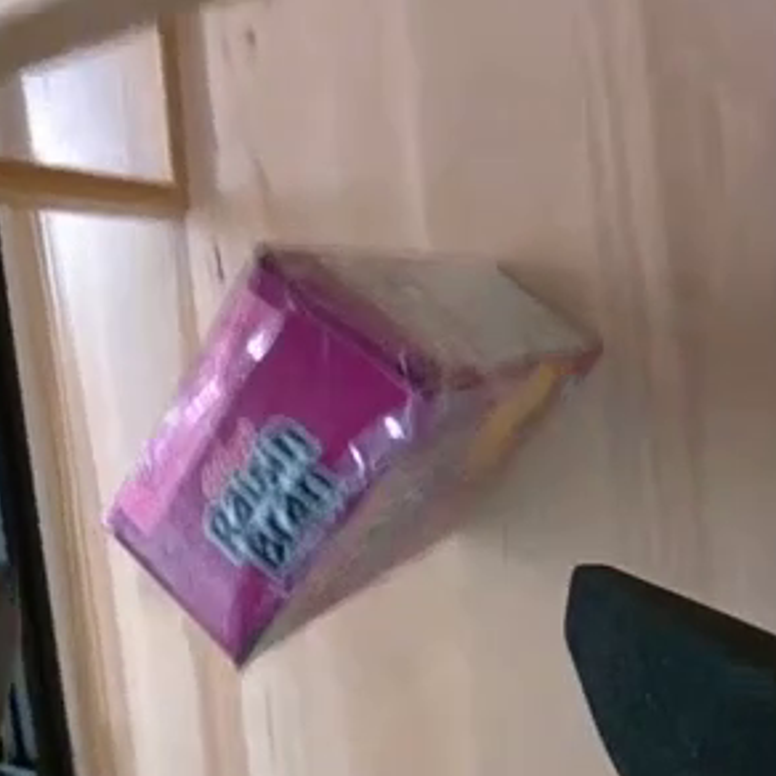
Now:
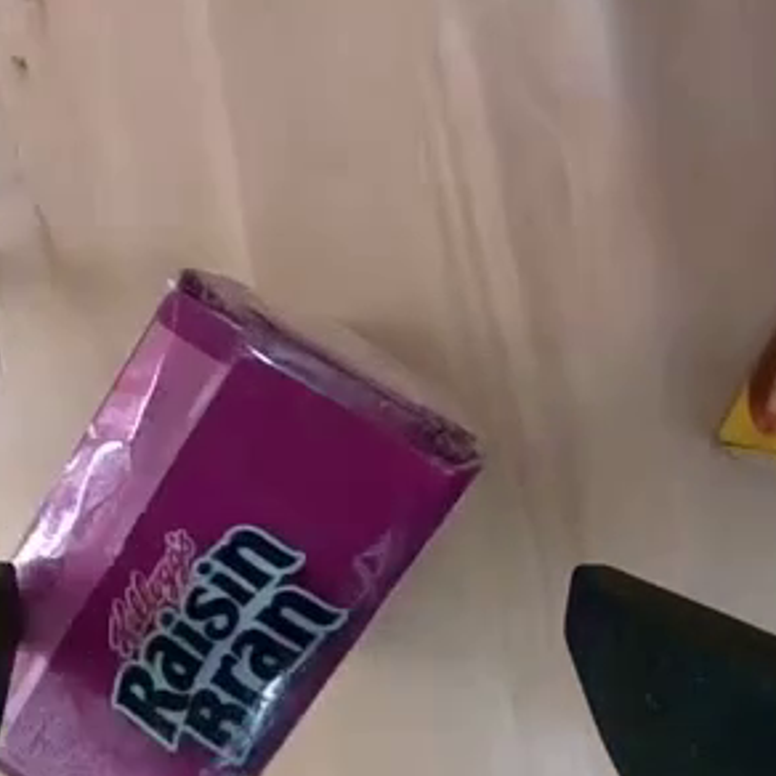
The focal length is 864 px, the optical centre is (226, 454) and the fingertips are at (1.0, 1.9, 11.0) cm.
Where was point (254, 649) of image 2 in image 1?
[287, 504]
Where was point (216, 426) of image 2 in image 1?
[275, 354]
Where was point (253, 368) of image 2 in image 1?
[293, 324]
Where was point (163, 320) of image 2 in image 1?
[246, 289]
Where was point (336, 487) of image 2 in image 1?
[343, 400]
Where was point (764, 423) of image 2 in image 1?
out of view
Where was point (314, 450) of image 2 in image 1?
[326, 379]
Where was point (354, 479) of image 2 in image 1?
[354, 396]
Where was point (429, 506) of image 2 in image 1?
[403, 418]
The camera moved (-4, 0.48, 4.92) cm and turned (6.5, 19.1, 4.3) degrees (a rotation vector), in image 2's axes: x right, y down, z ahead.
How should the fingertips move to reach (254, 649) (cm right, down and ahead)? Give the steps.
Match in image 1: (287, 504)
Lens distortion: small
Without the rotation = (287, 504) rotated by (-6.5, -19.1, -4.3) degrees = (0, 614)
Disparity in x = 0 − 254 = -254 px
Pixels from centre = 0 − 226 = -226 px
Depth = (focal length × move right − pixels from centre × move ahead) / disparity = (864 × (-4) − (-226) × 4.92) / (-254) = (-3456 − (-1111.92)) / (-254) = -2344.08 / (-254) = 9.2 cm
Right of the camera = (x − centre x) × depth / focal length = (254 − 226) × 9.2 / 864 = 0.3 cm
Down from the camera = (y − centre y) × depth / focal length = (649 − 454) × 9.2 / 864 = 2.1 cm
From the fingertips = (right, down, depth) − fingertips = (0.3, 2.1, 9.2) − (1.0, 1.9, 11.0) = (-0.7, 0.2, -1.8) cm
Between the fingers? yes
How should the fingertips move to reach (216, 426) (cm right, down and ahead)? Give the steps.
Match in image 1: (275, 354)
Lens distortion: small
Without the rotation = (275, 354) rotated by (-6.5, -19.1, -4.3) degrees = (-23, 459)
Disparity in x = -23 − 216 = -239 px
Pixels from centre = -23 − 226 = -249 px
Depth = (focal length × move right − pixels from centre × move ahead) / disparity = (864 × (-4) − (-249) × 4.92) / (-239) = (-3456 − (-1225.08)) / (-239) = -2230.92 / (-239) = 9.3 cm
Right of the camera = (x − centre x) × depth / focal length = (216 − 226) × 9.3 / 864 = -0.1 cm
Down from the camera = (y − centre y) × depth / focal length = (426 − 454) × 9.3 / 864 = -0.3 cm
From the fingertips = (right, down, depth) − fingertips = (-0.1, -0.3, 9.3) − (1.0, 1.9, 11.0) = (-1.1, -2.2, -1.7) cm
Between the fingers? no
